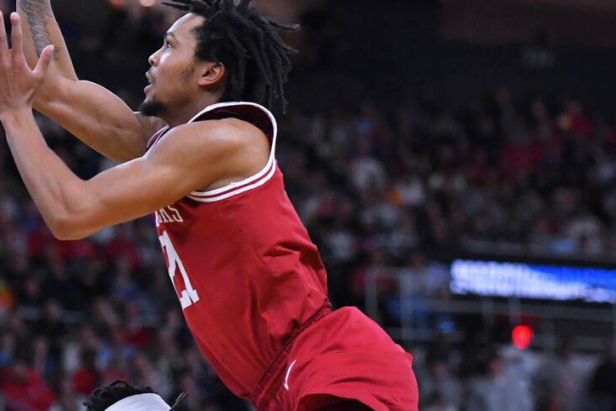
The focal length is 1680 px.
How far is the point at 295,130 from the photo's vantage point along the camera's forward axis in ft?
73.5

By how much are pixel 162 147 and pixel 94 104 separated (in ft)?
2.63

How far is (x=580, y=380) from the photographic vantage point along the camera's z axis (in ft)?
58.6

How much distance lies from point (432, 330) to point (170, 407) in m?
13.6

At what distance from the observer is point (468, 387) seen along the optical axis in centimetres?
1619

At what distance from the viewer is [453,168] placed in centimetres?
2249

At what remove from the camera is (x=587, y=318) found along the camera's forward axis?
20.2 metres

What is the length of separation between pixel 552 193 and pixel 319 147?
3.27 meters

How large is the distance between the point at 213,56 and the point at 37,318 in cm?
1084

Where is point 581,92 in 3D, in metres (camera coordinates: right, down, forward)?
(4.45, -1.84, 27.78)

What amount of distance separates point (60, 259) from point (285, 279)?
40.9 ft

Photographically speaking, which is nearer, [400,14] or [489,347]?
[489,347]

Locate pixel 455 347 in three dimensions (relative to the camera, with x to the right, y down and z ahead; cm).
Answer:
(158, 152, 1820)

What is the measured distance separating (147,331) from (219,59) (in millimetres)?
10750

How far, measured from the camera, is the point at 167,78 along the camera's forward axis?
5.21m

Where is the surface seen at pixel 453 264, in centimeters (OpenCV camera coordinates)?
(164, 67, 1909)

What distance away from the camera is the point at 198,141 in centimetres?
488

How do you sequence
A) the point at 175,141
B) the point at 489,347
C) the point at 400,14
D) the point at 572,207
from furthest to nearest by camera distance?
the point at 400,14
the point at 572,207
the point at 489,347
the point at 175,141

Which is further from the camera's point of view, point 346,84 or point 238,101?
point 346,84

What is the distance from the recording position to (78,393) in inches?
564

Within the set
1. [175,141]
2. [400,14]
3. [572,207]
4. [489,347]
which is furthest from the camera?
[400,14]

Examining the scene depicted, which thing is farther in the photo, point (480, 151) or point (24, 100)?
point (480, 151)

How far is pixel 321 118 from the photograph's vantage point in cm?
2278
